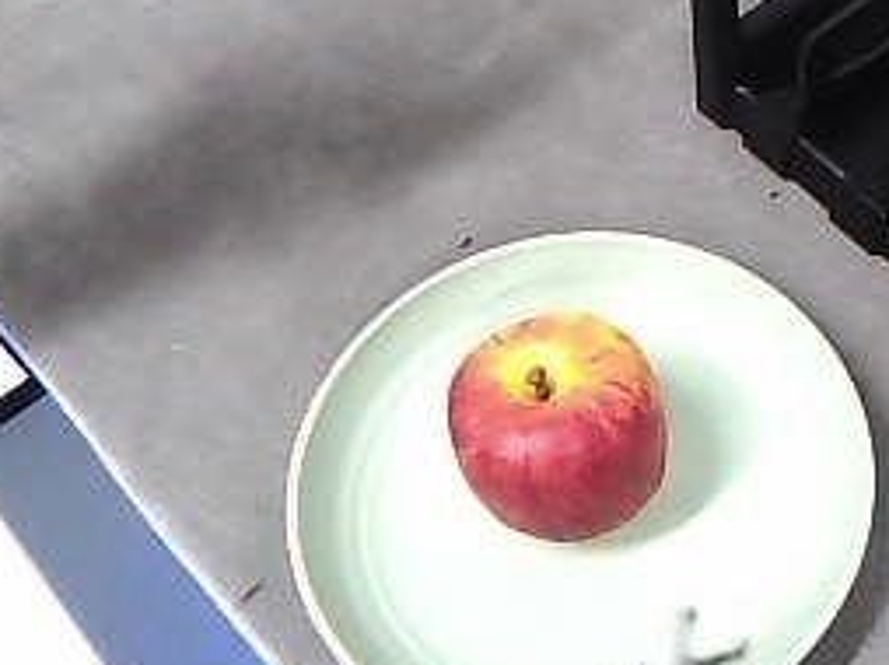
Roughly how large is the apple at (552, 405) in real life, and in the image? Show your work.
Real span ≈ 7.3 cm
Opposite edges: (524, 319), (595, 532)
Span in pixels = sqrt((595 - 524)^2 + (532 - 319)^2) = 225 px
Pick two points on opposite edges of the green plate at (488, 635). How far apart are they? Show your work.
Real span ≈ 20.0 cm
Opposite edges: (292, 565), (859, 409)
Span in pixels = sqrt((859 - 292)^2 + (565 - 409)^2) = 588 px
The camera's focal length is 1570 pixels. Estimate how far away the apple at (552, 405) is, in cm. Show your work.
Depth = focal length * real span / span in pixels = 1570 * 7.3 / 225 = 50.9 cm
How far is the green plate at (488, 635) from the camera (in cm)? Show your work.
Depth = focal length * real span / span in pixels = 1570 * 20.0 / 588 = 53.4 cm
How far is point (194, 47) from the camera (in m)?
0.669
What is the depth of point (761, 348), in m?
0.570
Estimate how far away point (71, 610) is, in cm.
54.9
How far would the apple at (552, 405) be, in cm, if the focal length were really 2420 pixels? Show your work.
Depth = focal length * real span / span in pixels = 2420 * 7.3 / 225 = 78.5 cm
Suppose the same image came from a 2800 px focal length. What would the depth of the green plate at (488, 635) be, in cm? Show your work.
Depth = focal length * real span / span in pixels = 2800 * 20.0 / 588 = 95.2 cm
